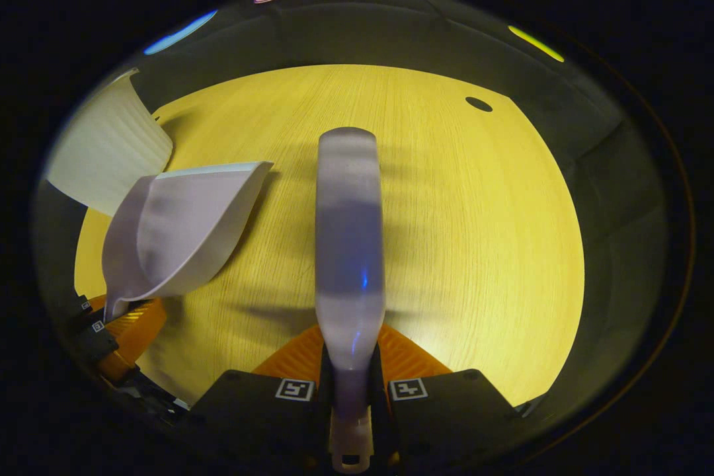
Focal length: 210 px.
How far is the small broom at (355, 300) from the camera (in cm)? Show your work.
Physical span ≈ 3.2 cm
Endpoints: (315, 300), (383, 300)
Span in the image = 383 - 315 = 68 px
Distance from the camera = focal length * physical span / span in the image = 210 * 3.2 / 68 = 9.9 cm
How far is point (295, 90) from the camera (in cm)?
22.8
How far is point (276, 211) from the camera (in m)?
0.178
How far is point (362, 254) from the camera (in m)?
0.096
